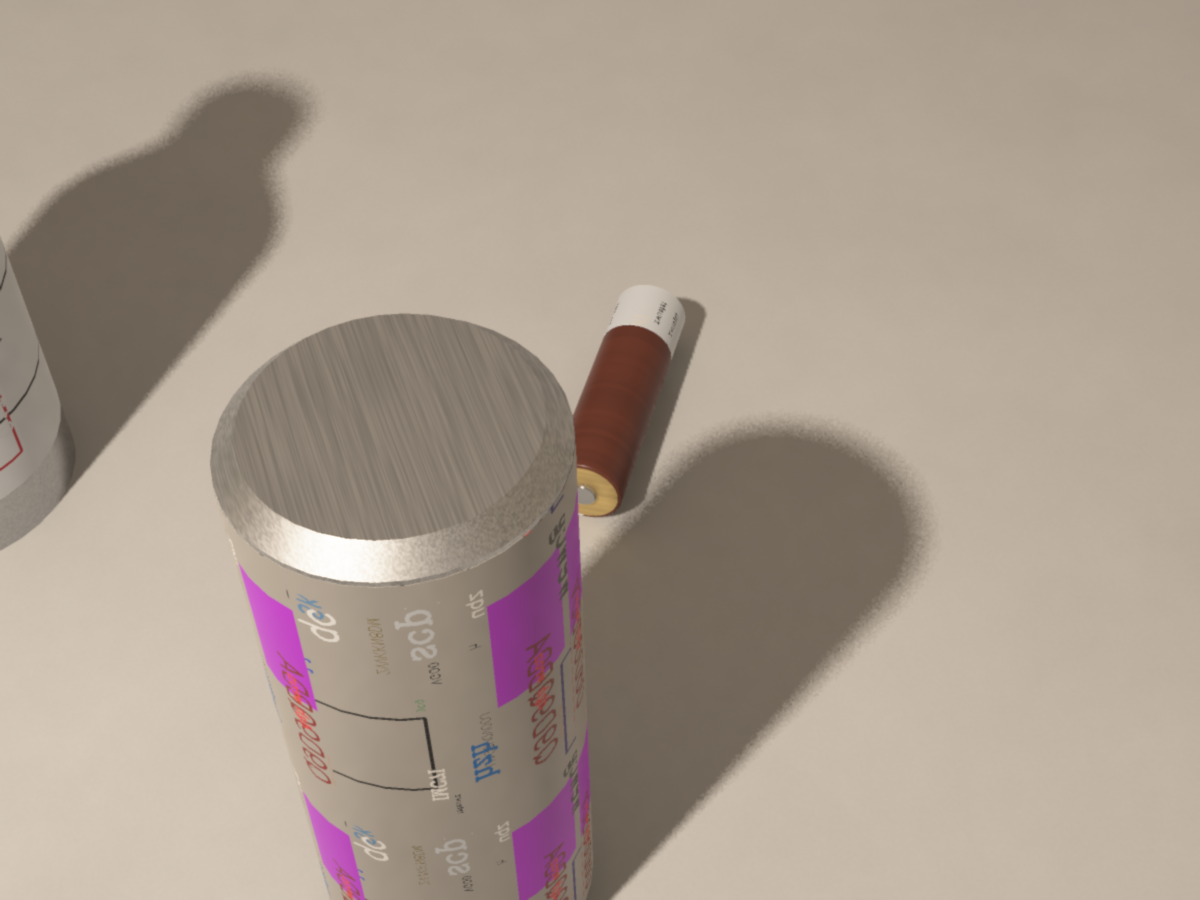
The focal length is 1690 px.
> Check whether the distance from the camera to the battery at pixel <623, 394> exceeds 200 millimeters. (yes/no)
yes
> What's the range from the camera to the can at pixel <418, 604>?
The range from the camera to the can at pixel <418, 604> is 232 millimeters.
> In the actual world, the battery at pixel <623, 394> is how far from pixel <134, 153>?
Straight-line distance, the battery at pixel <623, 394> to pixel <134, 153>: 190 millimeters.
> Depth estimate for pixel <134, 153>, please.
Judging by eye, pixel <134, 153> is 504 millimeters from the camera.
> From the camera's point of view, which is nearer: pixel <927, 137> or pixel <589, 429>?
Pixel <927, 137> and pixel <589, 429> differ in depth, and the closer of them is pixel <589, 429>.
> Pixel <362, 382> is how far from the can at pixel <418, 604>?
A straight line from the can at pixel <418, 604> to pixel <362, 382> would be 36 millimeters long.
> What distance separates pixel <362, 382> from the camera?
The distance between the lens and pixel <362, 382> is 248 millimeters.
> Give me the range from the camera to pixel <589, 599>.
In this image, the depth of pixel <589, 599> is roughly 388 millimeters.
